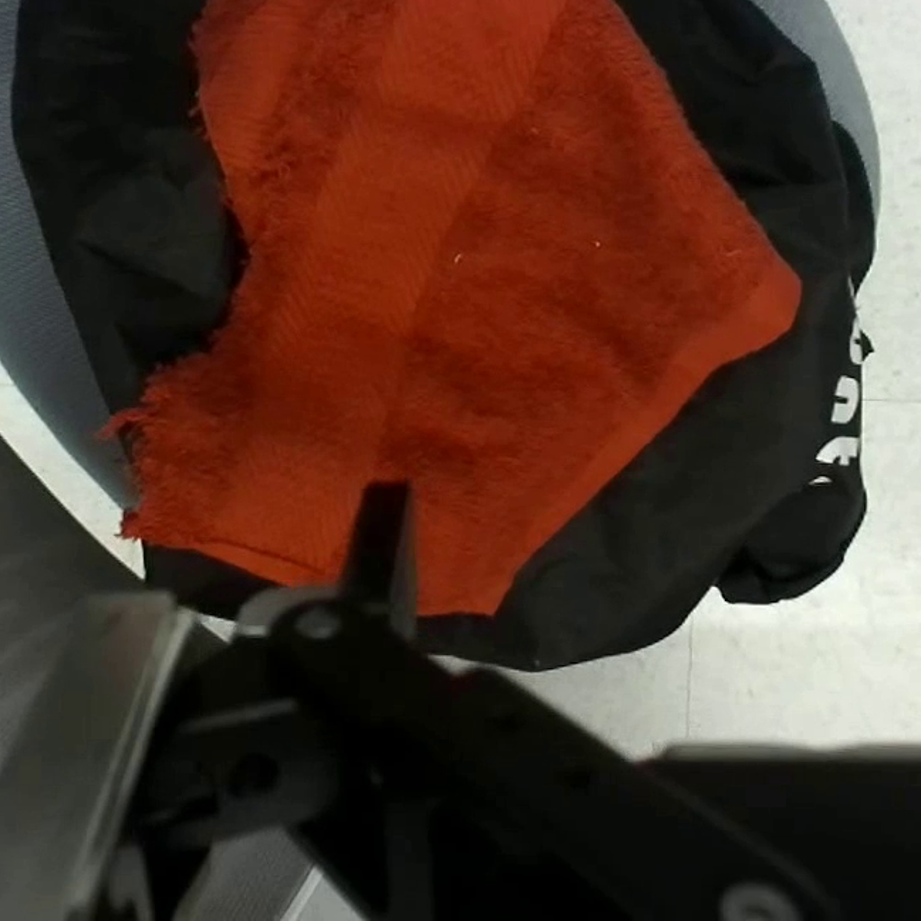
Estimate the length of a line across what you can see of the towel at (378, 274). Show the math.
Actual span ~ 22.6 cm
Edge pixels: (199, 87), (591, 495)
Span in pixels = sqrt((591 - 199)**2 + (495 - 87)**2) = 566 px
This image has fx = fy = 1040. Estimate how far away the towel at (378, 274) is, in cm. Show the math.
Distance = focal length * actual span / span in pixels = 1040 * 22.6 / 566 = 41.5 cm
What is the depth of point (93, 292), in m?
0.381
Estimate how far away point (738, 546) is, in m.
0.499
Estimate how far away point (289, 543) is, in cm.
37.8
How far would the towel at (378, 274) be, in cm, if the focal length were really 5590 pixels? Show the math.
Distance = focal length * actual span / span in pixels = 5590 * 22.6 / 566 = 223.2 cm
